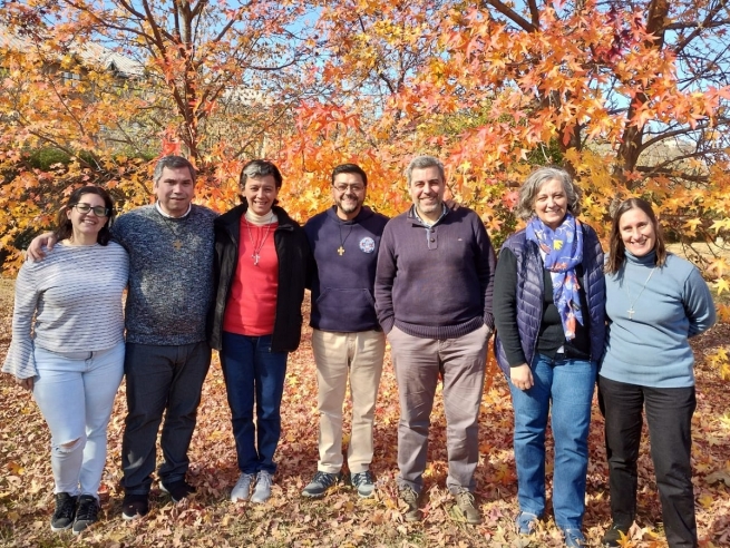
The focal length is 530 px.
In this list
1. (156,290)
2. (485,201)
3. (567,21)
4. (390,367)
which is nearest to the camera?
(156,290)

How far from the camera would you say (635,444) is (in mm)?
2811

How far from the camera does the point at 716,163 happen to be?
13.9 feet

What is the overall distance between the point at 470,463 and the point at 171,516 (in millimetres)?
1926

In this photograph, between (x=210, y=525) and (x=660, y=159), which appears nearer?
(x=210, y=525)

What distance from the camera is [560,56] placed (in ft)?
11.1

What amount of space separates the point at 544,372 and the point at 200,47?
5679mm

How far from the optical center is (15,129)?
19.6 ft

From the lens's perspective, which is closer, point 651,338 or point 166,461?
point 651,338

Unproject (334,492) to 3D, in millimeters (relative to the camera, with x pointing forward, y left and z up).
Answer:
(3617, 207, -1508)

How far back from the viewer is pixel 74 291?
9.63 feet

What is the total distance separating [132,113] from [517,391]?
6.14 meters

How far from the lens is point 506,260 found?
2.88m

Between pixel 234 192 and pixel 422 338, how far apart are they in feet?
8.69

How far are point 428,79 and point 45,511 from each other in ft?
13.6

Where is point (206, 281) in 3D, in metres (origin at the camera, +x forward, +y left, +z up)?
(3.27, 0.99, -0.05)

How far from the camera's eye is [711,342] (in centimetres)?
832

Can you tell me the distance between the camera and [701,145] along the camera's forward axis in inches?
178

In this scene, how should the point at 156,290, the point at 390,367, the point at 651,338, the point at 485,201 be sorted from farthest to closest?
the point at 390,367, the point at 485,201, the point at 156,290, the point at 651,338

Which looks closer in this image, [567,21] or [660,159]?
[567,21]

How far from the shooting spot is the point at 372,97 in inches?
299

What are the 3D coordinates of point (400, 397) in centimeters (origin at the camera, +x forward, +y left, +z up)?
(331, -22, -78)

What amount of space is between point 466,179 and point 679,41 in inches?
102
